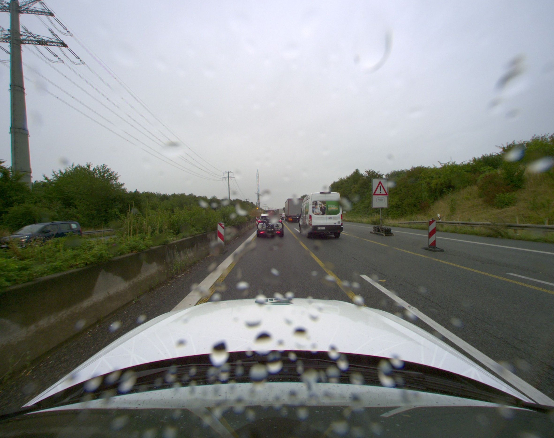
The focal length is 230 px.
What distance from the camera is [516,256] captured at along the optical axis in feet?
25.3

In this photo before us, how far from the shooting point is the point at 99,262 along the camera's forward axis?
3493mm

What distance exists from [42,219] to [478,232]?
121 feet

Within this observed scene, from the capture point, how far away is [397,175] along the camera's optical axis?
42785 mm

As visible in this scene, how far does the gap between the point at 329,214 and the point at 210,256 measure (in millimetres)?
7292

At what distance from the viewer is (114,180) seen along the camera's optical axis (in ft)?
108

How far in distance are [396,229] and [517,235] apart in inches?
322

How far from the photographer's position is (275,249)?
384 inches

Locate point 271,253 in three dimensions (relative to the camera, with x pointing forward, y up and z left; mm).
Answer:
(8930, -1314, 212)

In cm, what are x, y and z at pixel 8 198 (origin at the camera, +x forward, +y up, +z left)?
(2511, 233, 3082)

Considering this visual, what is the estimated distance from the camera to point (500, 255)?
794 cm

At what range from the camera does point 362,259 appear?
298 inches

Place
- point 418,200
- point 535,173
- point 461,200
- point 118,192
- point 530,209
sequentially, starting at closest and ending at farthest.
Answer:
1. point 530,209
2. point 535,173
3. point 461,200
4. point 418,200
5. point 118,192

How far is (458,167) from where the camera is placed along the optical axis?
28031 mm

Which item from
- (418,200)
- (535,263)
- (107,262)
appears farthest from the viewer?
(418,200)

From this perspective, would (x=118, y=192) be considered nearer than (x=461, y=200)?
No

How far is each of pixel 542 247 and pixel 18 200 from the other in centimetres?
4473

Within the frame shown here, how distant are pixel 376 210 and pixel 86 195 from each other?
43188 millimetres

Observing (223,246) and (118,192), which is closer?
(223,246)

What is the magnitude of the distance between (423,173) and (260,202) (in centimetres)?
3740

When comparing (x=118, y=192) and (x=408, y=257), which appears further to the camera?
(x=118, y=192)

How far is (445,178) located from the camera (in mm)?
28073

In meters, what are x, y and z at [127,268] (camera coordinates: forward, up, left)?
(4.08, -0.88, 2.73)
